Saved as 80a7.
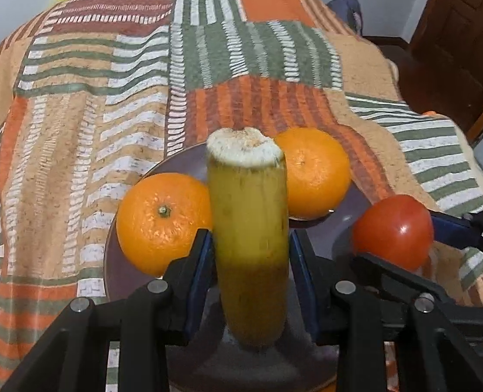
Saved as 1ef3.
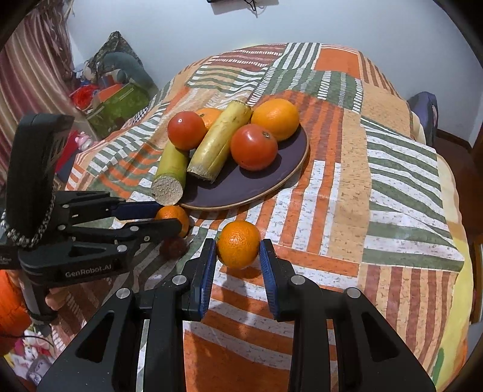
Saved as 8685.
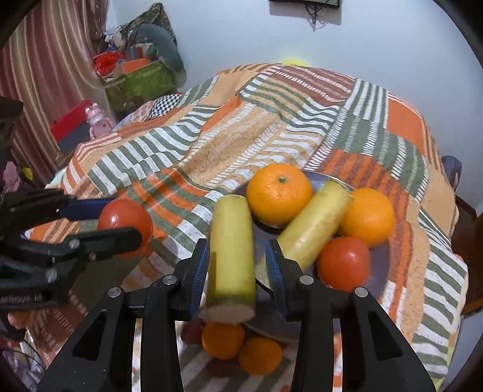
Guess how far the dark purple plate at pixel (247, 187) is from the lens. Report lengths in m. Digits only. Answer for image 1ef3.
0.191

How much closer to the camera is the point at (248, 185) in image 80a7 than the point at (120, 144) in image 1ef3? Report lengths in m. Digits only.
0.262

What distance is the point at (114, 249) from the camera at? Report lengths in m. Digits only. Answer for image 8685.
0.091

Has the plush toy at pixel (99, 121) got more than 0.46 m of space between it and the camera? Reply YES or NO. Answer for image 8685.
YES

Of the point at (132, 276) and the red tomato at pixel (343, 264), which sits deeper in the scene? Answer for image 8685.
point at (132, 276)

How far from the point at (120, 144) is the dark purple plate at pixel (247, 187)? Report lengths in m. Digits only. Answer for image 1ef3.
0.340

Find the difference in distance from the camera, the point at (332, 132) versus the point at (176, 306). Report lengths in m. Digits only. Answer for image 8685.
0.207

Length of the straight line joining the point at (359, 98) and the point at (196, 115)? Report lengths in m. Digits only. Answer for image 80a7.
0.214

